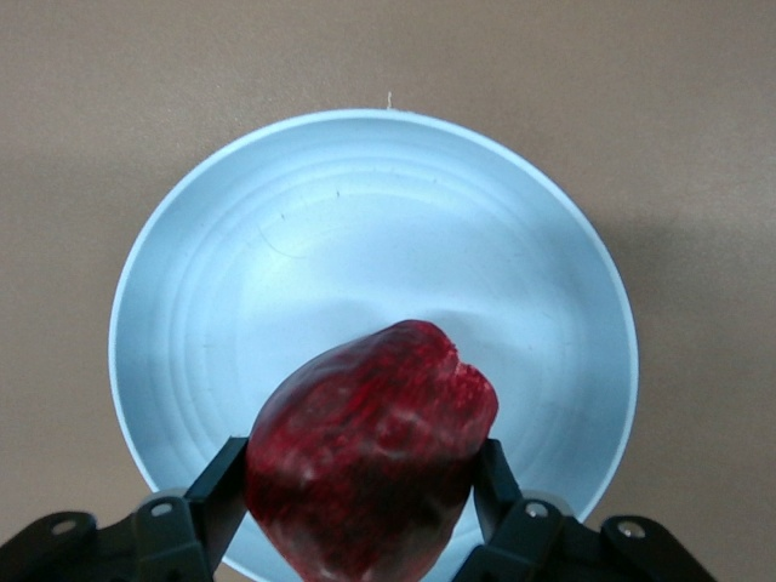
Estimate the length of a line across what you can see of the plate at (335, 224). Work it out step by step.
Physical size ≈ 18.7 cm
Edge pixels: (118, 289), (634, 324)
Apparent size = √((634 - 118)² + (324 - 289)²) = 517 px
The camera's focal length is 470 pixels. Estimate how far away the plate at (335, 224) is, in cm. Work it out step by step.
Depth = focal length × physical size / apparent size = 470 × 18.7 / 517 = 17.0 cm
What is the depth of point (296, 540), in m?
0.121
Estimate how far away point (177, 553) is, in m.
0.088
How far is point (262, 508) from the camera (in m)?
0.125
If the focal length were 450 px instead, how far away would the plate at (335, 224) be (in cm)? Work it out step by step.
Depth = focal length × physical size / apparent size = 450 × 18.7 / 517 = 16.3 cm
